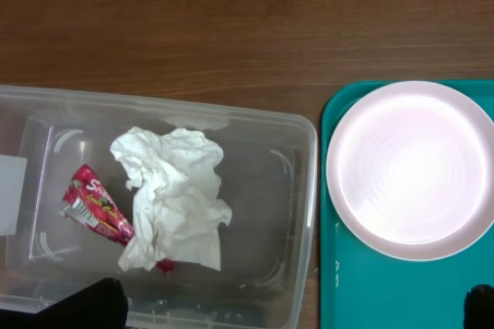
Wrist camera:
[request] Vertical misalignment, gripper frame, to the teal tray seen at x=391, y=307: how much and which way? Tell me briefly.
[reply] 219 mm down relative to the gripper axis.
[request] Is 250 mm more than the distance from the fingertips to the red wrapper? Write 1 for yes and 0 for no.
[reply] 0
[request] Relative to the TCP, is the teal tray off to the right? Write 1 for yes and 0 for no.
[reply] 1
